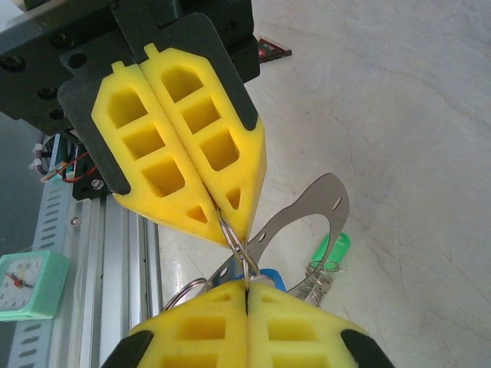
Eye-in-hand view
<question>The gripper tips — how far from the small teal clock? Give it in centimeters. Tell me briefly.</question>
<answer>28.6 cm in a straight line.</answer>
